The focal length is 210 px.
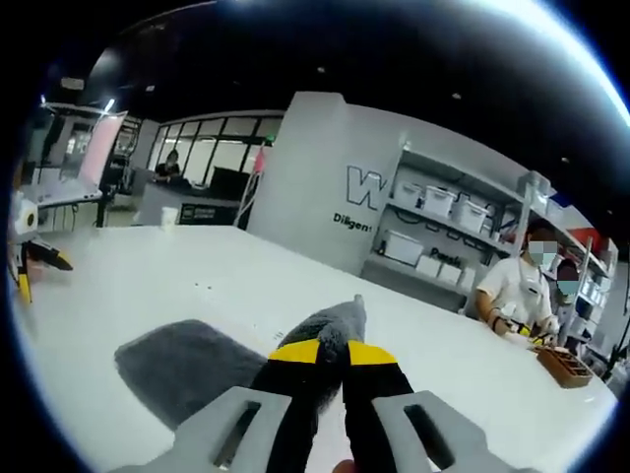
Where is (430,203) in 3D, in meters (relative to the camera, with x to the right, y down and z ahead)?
(1.002, -0.417, 1.782)

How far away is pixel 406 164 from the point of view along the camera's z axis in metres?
2.253

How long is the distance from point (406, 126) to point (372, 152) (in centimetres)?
62.6

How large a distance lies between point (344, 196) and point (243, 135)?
2.705 metres

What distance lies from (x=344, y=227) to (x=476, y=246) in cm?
180.9

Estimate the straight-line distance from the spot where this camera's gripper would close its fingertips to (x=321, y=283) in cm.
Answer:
59.4

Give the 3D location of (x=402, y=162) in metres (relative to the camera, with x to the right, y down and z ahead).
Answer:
(0.908, -1.010, 2.214)

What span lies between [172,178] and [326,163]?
217.9 centimetres

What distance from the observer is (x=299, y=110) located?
2.573 meters

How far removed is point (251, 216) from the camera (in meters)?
2.903

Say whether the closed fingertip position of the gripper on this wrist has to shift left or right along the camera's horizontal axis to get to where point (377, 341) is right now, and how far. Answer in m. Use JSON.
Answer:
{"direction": "right", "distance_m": 0.110}

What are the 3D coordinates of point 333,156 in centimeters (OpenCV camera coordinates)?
(10.3, -122.6, 262.5)

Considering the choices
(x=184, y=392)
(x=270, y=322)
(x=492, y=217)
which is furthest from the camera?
(x=492, y=217)

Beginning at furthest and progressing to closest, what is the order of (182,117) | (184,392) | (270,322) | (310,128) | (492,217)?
(182,117) > (310,128) > (492,217) > (270,322) > (184,392)

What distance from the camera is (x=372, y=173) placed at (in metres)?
2.535

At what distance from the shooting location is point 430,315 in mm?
702

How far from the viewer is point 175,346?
0.651 feet

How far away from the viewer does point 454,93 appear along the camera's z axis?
146.5cm

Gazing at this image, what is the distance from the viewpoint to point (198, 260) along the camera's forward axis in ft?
1.770

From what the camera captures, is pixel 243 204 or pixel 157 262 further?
pixel 243 204

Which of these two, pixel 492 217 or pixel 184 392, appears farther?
pixel 492 217

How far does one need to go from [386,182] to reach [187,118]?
5.432 metres

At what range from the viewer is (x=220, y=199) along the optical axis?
239.6cm

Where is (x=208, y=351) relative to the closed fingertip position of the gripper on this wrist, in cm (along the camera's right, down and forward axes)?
(-16.7, 8.3, 9.3)

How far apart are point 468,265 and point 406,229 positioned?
3.230 ft

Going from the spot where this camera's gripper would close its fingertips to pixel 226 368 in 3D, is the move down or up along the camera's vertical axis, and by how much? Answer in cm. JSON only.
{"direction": "down", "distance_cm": 9.6}

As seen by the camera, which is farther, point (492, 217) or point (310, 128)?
point (310, 128)
